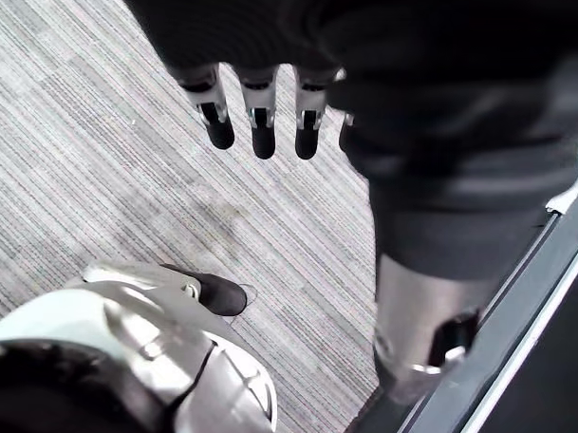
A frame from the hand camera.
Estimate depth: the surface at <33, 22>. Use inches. 21.6 inches
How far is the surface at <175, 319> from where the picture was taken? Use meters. 0.206 meters
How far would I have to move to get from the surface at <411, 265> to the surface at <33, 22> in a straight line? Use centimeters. 79.3 centimeters
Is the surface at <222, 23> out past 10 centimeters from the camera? no
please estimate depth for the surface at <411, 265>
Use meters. 0.082 meters
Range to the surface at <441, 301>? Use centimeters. 8.5 centimeters
